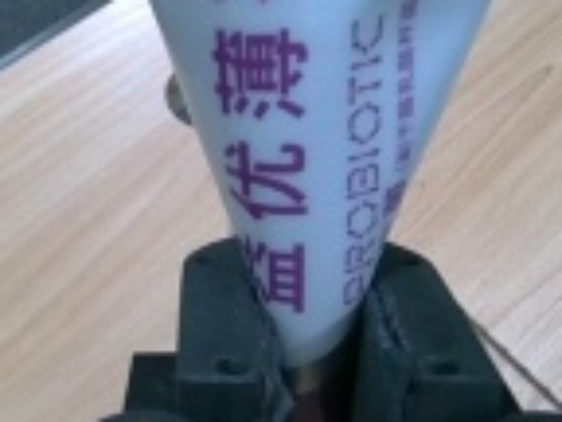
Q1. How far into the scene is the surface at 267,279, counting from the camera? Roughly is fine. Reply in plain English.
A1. The camera is separated from the surface at 267,279 by 0.08 m.

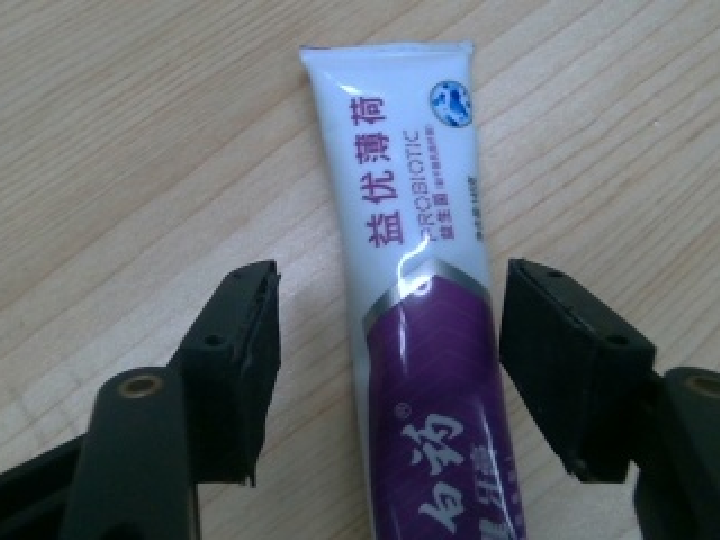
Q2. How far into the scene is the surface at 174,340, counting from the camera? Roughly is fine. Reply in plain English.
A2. The camera is separated from the surface at 174,340 by 0.13 m.

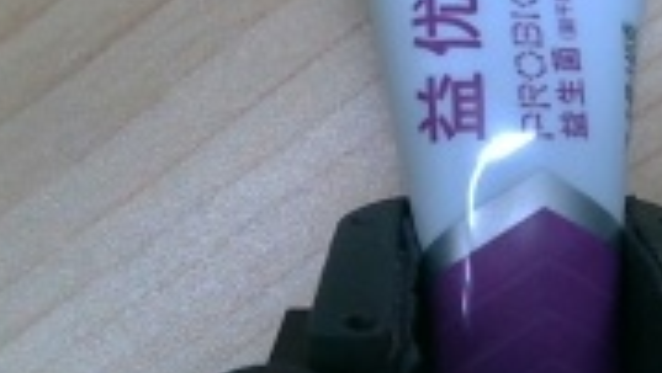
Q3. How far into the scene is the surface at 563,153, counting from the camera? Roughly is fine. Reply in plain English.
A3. The camera is separated from the surface at 563,153 by 0.08 m.

